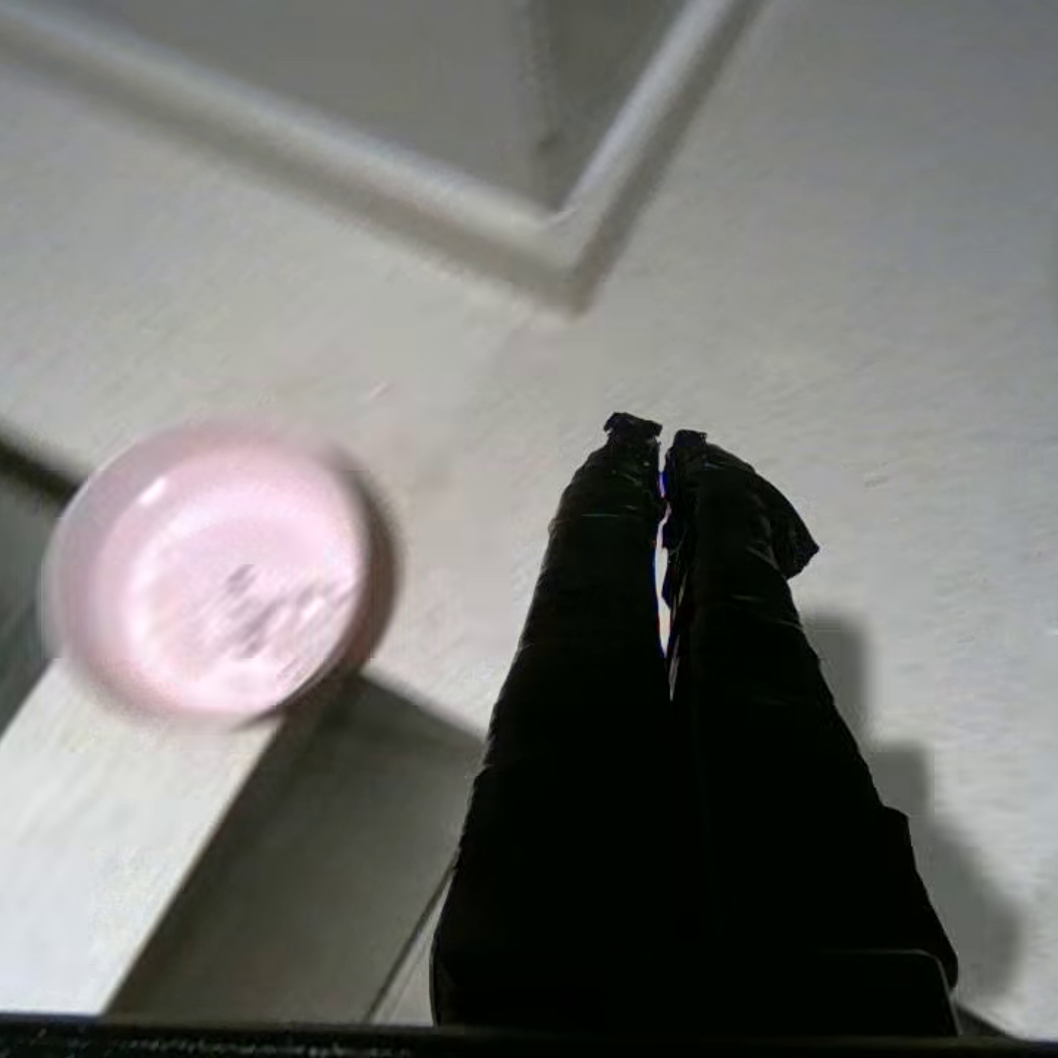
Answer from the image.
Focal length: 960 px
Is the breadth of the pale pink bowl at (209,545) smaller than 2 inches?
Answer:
No.
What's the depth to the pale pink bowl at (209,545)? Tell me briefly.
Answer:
I'd say 14.9 inches.
